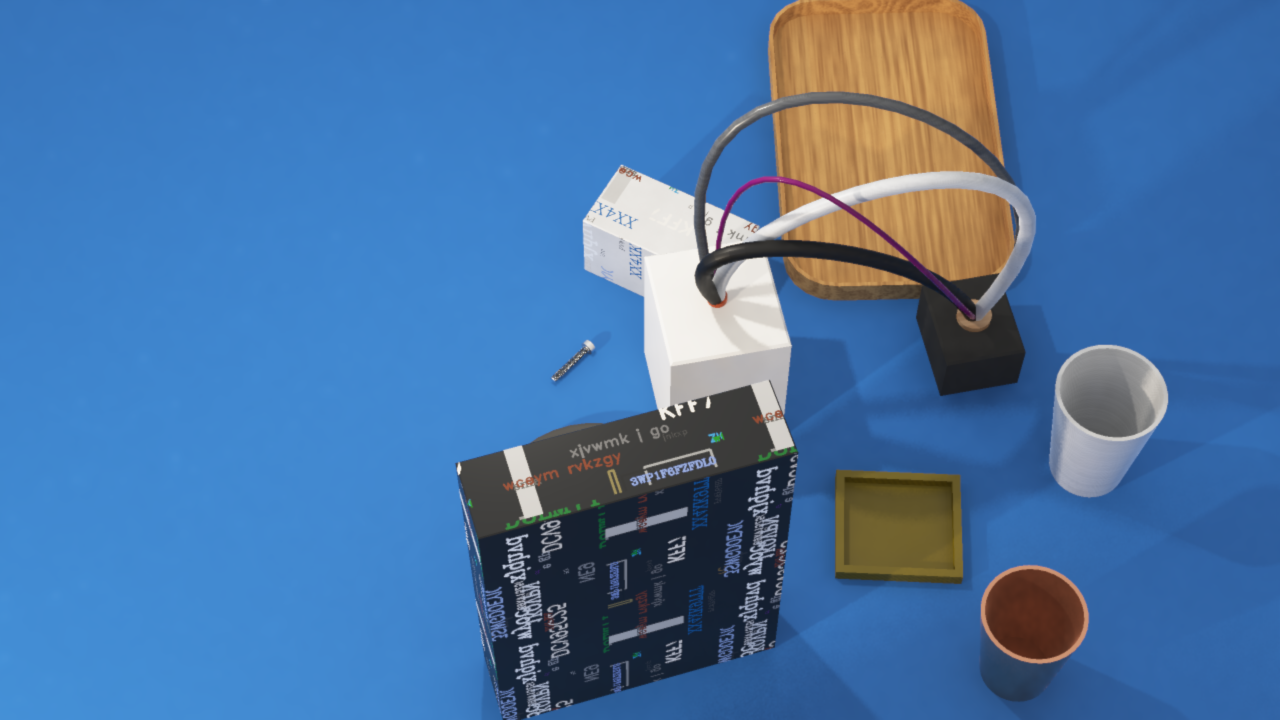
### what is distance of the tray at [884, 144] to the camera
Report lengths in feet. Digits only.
6.3

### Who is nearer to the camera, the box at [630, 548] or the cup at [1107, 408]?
box

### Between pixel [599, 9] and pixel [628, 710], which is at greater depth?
pixel [599, 9]

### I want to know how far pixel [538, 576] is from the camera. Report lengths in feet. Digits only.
4.8

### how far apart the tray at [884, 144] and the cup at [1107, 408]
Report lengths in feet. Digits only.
1.1

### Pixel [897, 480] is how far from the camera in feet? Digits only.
5.7

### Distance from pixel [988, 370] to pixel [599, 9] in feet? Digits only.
1.7

